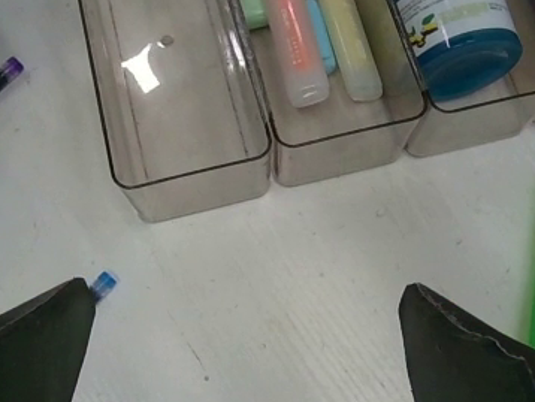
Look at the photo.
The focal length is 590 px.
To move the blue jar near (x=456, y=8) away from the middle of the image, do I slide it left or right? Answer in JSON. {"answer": "right"}
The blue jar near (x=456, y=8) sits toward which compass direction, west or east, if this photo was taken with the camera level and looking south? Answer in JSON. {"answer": "west"}
